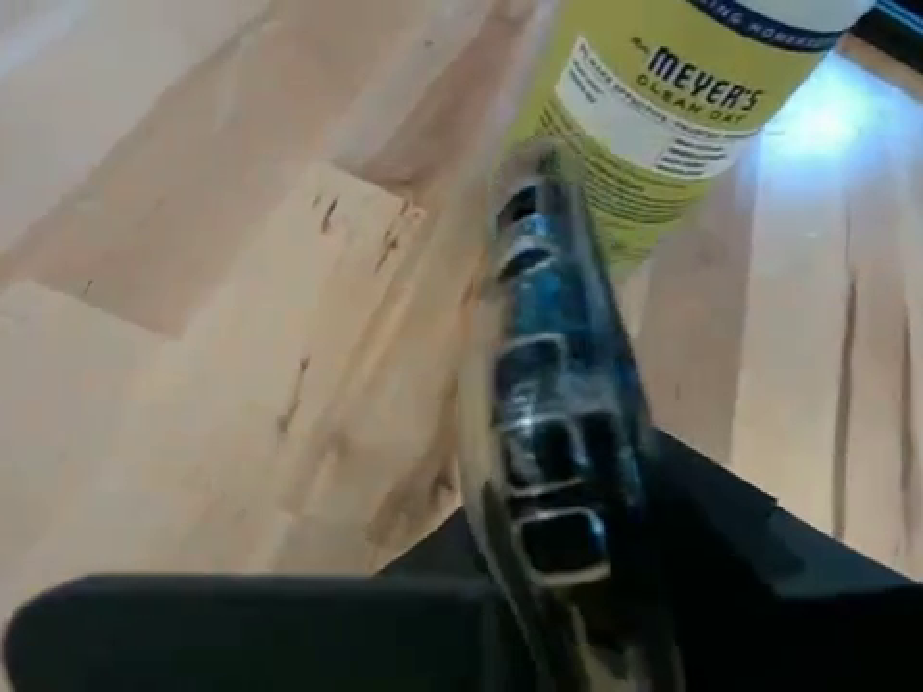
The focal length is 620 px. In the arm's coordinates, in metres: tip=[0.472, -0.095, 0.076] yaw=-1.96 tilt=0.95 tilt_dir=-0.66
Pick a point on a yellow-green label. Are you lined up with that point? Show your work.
Yellow-green label: at (666, 74)
Spot straight below the gripper: (470, 557)
Gap right in the image ≈ 0.023 m
Gap up in the image ≈ 0.104 m
Image right, in the arm's axes = (cos(yaw), sin(yaw)) = (cos(-1.96), sin(-1.96)) = (-0.379, -0.925)
Image up, in the arm's axes = (-sin(yaw), cos(yaw)) = (0.925, -0.379)
Move = gap right * image right + gap up * image up = 0.023 * (-0.379, -0.925) + 0.104 * (0.925, -0.379) = (0.087, -0.061) m
Target = tip + move = (0.472, -0.095) + (0.087, -0.061) = (0.559, -0.156) m
Length of the move = sqrt(0.087^2 + (-0.061)^2) = 0.106 m
Lined up (within 0.02 m)? 0.106 >= 0.02, so no
